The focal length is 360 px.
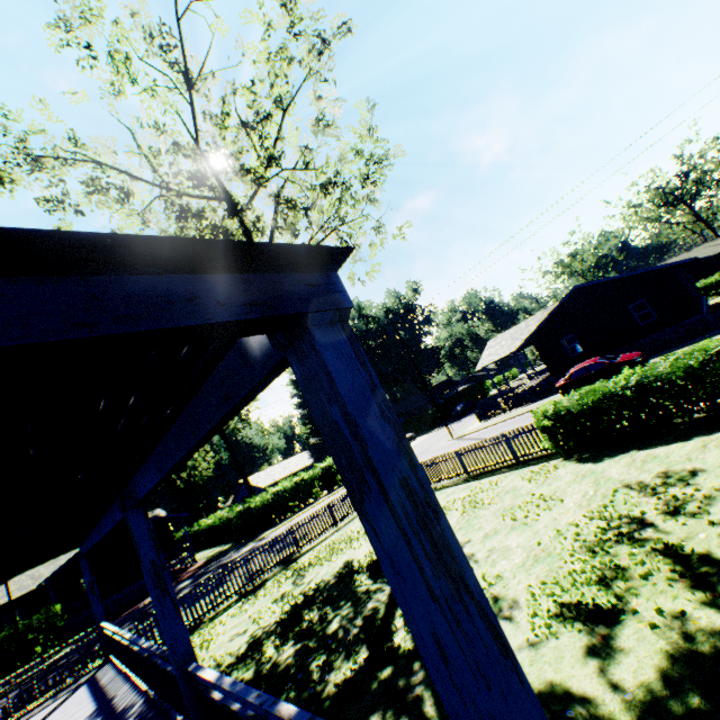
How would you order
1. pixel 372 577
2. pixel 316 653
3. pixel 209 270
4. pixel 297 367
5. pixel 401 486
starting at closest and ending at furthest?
pixel 209 270
pixel 401 486
pixel 297 367
pixel 316 653
pixel 372 577

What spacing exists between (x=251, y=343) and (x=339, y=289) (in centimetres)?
71

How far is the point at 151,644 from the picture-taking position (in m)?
6.25

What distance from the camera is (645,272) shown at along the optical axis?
24.8 m

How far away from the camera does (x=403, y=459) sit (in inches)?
59.2

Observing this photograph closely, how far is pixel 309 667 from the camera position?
24.0 ft

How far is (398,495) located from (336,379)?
1.69 feet

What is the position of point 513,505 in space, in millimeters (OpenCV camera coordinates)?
(4436, 4208, 10398)

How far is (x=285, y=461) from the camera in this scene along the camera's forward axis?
57.4 m

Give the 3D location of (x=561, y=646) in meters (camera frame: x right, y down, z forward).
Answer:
(2.72, 3.86, 4.85)

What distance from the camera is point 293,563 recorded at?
53.4 feet

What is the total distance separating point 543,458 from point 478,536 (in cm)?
544

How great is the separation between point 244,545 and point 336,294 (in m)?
32.7

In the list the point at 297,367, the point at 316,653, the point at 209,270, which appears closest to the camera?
the point at 209,270

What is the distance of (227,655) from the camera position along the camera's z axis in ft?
32.3

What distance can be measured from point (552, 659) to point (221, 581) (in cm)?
1437

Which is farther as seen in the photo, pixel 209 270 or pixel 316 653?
pixel 316 653

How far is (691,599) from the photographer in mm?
4598

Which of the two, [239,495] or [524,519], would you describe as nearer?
[524,519]

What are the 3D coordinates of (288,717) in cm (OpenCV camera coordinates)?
(-52, 261, 263)

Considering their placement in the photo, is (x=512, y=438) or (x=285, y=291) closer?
(x=285, y=291)

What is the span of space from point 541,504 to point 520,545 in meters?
2.00

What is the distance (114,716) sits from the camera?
694 centimetres
